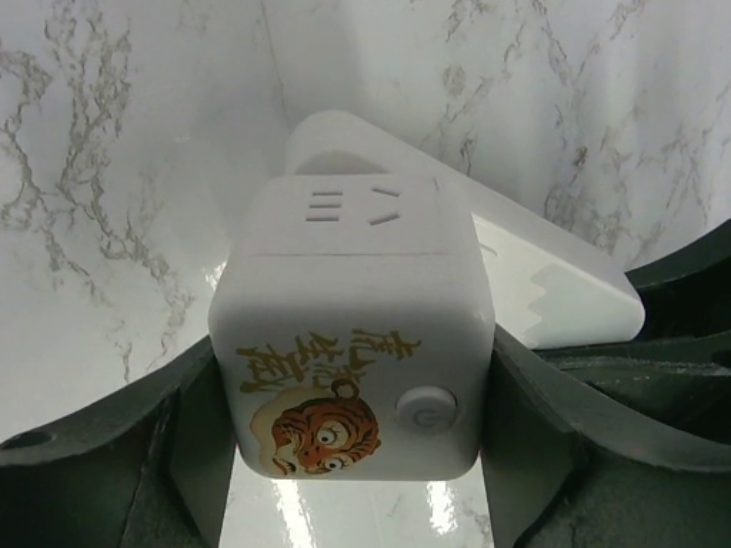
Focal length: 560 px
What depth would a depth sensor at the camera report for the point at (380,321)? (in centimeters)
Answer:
Maybe 10.4 cm.
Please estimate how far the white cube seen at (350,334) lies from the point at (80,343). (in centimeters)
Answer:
Straight line: 12.6 cm.
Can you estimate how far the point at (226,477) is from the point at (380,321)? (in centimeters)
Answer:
I get 5.6 cm.
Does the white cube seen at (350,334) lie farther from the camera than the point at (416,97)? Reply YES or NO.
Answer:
NO
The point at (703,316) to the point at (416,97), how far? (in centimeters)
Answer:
Estimated: 14.9 cm.
